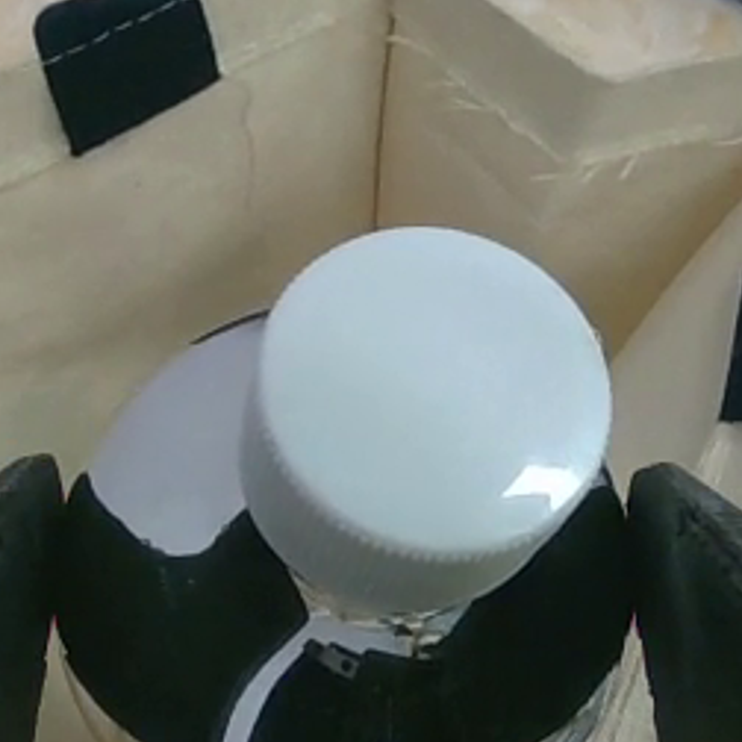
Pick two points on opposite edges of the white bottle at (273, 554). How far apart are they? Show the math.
True span ≈ 6.4 cm
Endpoints: (70, 573), (618, 524)
Span in pixels = √((618 − 70)² + (573 − 524)²) = 550 px
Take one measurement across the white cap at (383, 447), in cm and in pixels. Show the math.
True span ≈ 3.7 cm
Endpoints: (279, 552), (550, 281)
Span in pixels = √((550 − 279)² + (552 − 281)²) = 383 px
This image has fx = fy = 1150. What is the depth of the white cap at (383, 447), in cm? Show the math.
Depth = focal length × true span / span in pixels = 1150 × 3.7 / 383 = 11.1 cm
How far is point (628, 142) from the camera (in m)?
0.257
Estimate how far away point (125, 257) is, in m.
0.294
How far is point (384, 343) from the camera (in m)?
0.107
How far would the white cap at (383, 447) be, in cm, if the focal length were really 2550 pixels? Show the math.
Depth = focal length × true span / span in pixels = 2550 × 3.7 / 383 = 24.6 cm
